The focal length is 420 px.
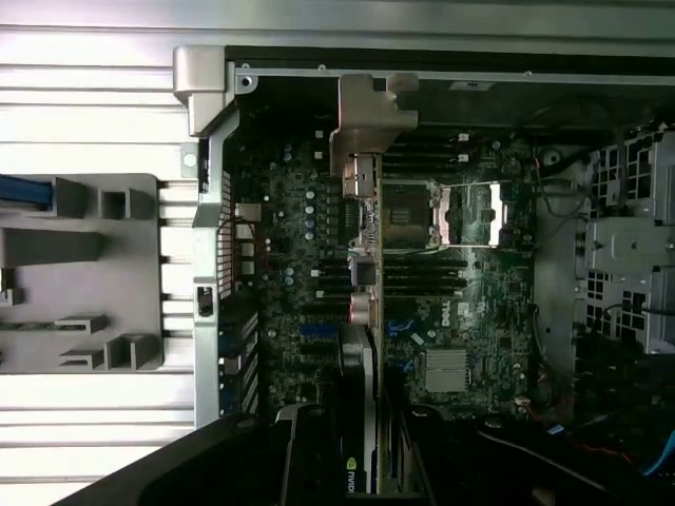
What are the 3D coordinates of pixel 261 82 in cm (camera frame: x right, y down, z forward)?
(-5.2, -12.0, 28.3)

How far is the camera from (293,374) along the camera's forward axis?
43.5cm

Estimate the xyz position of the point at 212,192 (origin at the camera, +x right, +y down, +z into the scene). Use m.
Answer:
(-0.086, -0.046, 0.290)

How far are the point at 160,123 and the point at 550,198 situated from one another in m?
0.423

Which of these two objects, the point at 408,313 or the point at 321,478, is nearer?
the point at 321,478

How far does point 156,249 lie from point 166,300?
0.185 ft

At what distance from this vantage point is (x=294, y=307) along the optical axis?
432 mm

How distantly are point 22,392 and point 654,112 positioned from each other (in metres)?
0.690

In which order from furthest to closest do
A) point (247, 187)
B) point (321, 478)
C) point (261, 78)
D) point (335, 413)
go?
point (247, 187) > point (261, 78) > point (335, 413) > point (321, 478)

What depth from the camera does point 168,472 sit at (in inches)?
3.11

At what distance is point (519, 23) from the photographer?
1.441ft

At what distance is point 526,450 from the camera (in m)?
0.089

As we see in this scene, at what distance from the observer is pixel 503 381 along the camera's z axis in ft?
1.449

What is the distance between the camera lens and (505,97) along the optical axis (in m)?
0.324

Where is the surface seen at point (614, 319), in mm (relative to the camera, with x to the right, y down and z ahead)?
(274, 61, 406)

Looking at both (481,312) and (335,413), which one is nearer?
(335,413)

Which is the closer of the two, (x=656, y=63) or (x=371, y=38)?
(x=656, y=63)

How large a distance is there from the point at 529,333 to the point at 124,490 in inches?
17.46

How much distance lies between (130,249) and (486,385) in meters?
0.406

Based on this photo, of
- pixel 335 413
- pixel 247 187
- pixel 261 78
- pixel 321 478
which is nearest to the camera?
pixel 321 478

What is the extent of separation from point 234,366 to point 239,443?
243 mm

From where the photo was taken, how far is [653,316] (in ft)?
1.197

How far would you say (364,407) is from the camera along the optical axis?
0.137 meters
